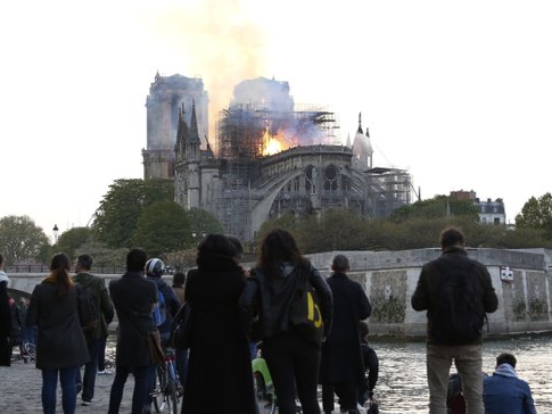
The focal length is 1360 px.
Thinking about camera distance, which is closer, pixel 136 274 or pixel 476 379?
pixel 476 379

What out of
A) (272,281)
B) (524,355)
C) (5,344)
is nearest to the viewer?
(272,281)

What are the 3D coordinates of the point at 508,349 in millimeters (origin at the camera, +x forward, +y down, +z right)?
(50041, 5275, 8569)

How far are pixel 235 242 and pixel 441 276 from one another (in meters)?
1.65

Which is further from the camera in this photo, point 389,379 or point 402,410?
point 389,379

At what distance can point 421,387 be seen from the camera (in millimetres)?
27166

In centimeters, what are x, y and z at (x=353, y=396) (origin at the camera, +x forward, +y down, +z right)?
(1458, 203, 83)

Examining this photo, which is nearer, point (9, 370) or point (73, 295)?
point (73, 295)

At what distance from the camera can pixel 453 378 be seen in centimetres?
1290

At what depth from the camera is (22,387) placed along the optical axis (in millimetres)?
21428

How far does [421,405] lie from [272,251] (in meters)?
12.3

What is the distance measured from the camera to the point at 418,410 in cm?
2082

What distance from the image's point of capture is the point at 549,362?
3978 cm

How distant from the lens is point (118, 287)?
13625mm

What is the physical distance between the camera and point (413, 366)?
36763 millimetres

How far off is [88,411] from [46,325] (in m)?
3.38

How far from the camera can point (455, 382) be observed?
12.6m

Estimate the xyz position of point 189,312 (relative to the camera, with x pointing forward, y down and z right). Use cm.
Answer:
(1083, 83, -68)

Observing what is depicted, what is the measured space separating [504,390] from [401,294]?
55.6 meters

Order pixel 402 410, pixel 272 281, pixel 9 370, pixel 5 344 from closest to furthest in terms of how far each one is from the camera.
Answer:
pixel 272 281 < pixel 5 344 < pixel 402 410 < pixel 9 370

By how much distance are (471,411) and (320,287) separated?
169 cm

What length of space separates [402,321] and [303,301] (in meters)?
58.0

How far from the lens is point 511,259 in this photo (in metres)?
71.7
